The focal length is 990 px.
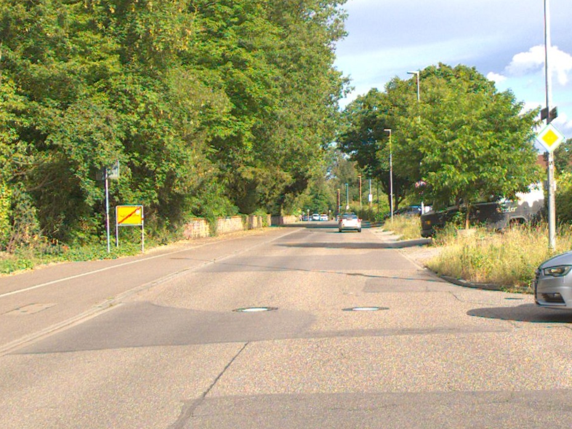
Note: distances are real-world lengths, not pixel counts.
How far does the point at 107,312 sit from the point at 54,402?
28.3 feet

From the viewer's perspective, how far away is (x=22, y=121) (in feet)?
114

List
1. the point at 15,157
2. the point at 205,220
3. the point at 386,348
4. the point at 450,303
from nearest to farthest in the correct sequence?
the point at 386,348
the point at 450,303
the point at 15,157
the point at 205,220

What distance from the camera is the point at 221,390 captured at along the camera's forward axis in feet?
27.3

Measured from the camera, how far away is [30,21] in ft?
112

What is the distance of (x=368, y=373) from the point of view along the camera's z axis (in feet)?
29.0

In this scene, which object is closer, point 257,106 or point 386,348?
point 386,348

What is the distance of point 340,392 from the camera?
799 cm

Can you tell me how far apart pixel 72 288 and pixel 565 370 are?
1444 centimetres

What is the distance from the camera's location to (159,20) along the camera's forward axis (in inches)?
1505

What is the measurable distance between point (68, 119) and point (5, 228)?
5.02 m

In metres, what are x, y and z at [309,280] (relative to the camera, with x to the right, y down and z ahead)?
(0.54, 1.44, 22.81)

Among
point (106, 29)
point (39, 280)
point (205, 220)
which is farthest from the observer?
point (205, 220)

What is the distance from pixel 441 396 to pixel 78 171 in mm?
25932

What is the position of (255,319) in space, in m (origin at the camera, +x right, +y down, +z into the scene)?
(-0.43, 1.45, 14.45)

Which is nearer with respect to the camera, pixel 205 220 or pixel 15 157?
pixel 15 157

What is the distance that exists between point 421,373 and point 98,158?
25.7 m

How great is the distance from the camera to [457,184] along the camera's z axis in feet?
126

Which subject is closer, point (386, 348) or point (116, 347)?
point (386, 348)

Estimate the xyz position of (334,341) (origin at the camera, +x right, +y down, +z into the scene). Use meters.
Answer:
(0.54, 1.38, 11.28)

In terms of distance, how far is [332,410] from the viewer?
7244mm

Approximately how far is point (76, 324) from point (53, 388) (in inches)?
250

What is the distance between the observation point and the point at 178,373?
371 inches
